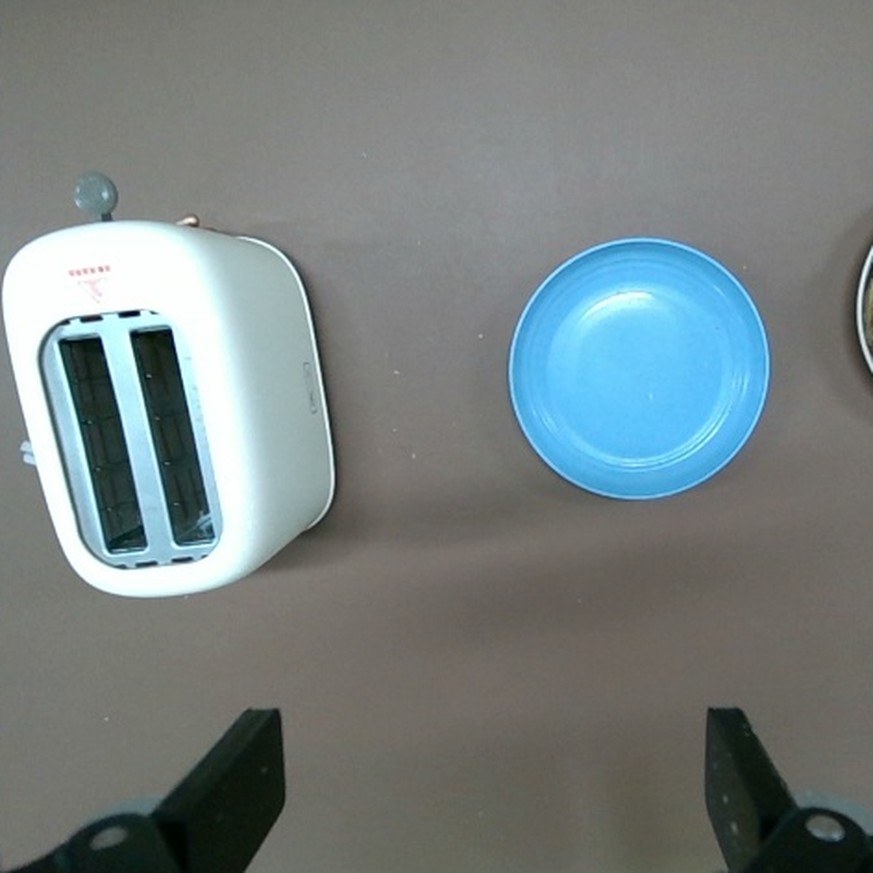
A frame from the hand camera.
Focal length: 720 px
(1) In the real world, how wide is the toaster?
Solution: The toaster has a width of 7.3 inches.
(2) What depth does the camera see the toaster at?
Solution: The distance from the camera to the toaster is 16.7 inches.
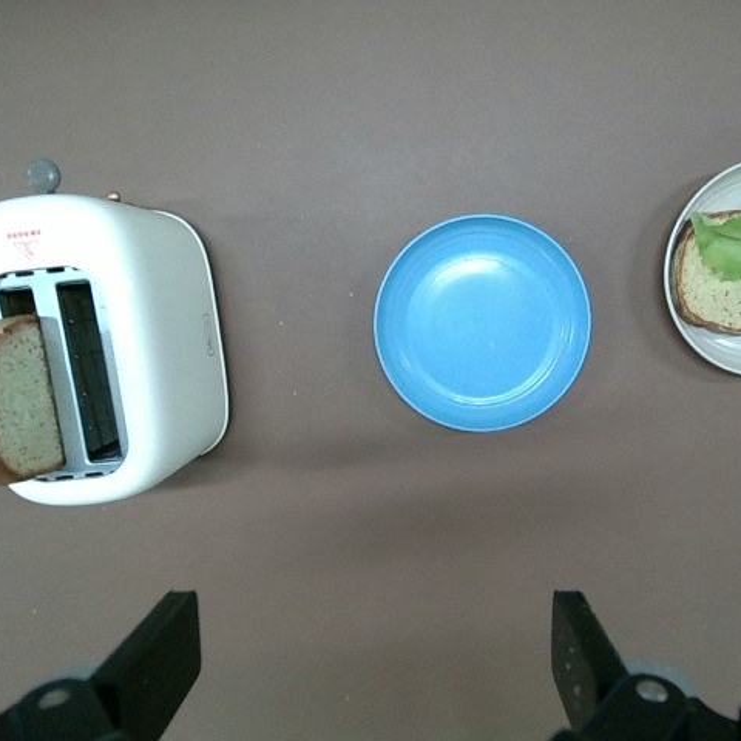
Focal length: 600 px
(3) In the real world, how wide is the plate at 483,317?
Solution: The plate at 483,317 has a width of 7.8 inches.
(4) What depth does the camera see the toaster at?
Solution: The distance from the camera to the toaster is 16.2 inches.
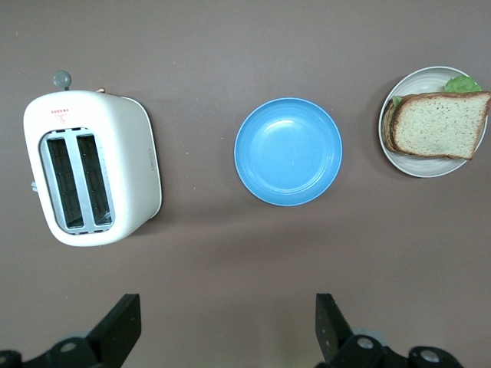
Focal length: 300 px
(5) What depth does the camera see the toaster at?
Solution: The distance from the camera to the toaster is 16.7 inches.
